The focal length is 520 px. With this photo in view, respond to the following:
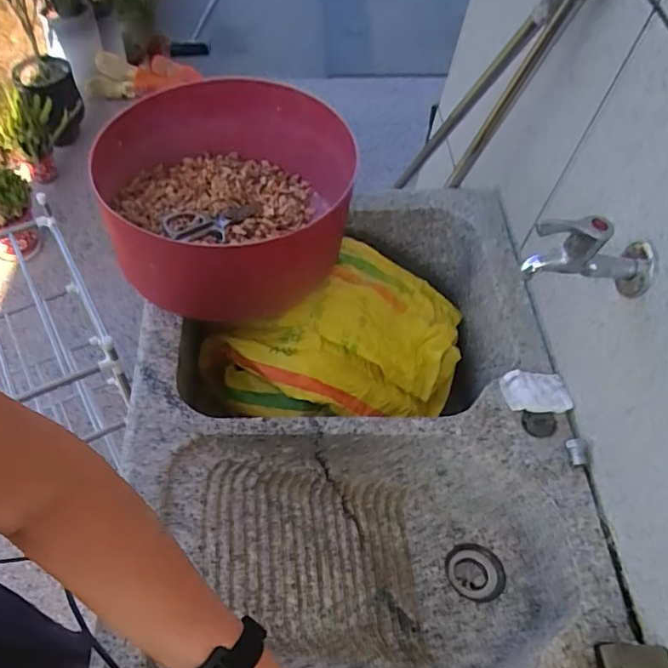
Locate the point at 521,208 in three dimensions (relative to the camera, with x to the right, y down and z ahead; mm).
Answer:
(262, -171, 890)

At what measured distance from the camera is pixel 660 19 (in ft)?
2.143

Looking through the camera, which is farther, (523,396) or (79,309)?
(79,309)

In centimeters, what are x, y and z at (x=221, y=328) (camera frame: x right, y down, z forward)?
(-18.0, -0.5, 81.0)

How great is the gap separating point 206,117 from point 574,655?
82.0cm

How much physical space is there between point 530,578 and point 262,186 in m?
0.661

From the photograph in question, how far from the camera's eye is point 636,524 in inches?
21.93

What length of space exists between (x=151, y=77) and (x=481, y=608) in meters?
2.068

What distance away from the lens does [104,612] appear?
0.300 meters

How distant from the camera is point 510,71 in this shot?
0.908 metres

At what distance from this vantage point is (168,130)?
805 millimetres

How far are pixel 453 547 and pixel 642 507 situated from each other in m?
0.199

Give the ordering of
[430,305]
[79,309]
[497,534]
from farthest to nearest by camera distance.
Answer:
[79,309]
[430,305]
[497,534]

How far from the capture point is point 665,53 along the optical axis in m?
0.642

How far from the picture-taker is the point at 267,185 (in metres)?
0.862

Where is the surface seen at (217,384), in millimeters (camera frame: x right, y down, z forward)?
(-187, 82, 800)

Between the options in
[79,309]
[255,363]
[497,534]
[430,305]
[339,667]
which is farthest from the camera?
[79,309]

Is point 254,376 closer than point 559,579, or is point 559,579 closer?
point 559,579

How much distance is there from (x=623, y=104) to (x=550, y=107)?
16.1 centimetres

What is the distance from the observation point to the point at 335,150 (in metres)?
0.856

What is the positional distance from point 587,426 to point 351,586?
324mm

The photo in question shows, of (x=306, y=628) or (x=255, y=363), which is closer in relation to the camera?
(x=306, y=628)

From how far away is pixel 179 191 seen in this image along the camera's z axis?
0.782 metres
